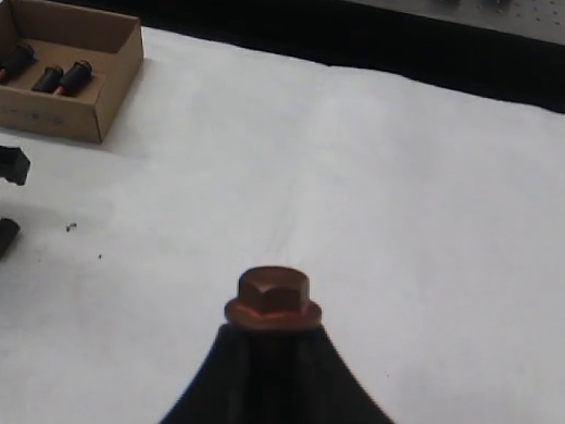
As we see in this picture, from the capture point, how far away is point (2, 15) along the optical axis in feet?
1.863

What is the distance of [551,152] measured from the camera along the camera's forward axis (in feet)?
1.948

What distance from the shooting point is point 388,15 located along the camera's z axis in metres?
0.631

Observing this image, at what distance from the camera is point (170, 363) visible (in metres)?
0.406

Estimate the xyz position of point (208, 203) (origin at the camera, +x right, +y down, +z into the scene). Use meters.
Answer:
(-0.070, -0.008, 0.499)

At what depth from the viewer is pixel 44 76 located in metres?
0.547

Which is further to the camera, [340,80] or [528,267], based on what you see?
[340,80]

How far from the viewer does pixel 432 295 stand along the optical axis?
47.0 cm

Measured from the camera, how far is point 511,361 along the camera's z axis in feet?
1.448

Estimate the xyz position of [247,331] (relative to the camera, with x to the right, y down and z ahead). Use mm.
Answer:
(-7, 22, 100)

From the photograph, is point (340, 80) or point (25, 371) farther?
point (340, 80)

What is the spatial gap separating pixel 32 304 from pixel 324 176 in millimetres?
289

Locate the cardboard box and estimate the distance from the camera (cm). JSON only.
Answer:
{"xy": [38, 109], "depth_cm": 49.9}

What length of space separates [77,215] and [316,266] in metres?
0.219

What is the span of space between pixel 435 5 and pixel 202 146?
0.337 metres

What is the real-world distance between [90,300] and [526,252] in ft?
1.290

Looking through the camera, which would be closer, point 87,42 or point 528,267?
point 528,267

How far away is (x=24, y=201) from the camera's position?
18.73 inches
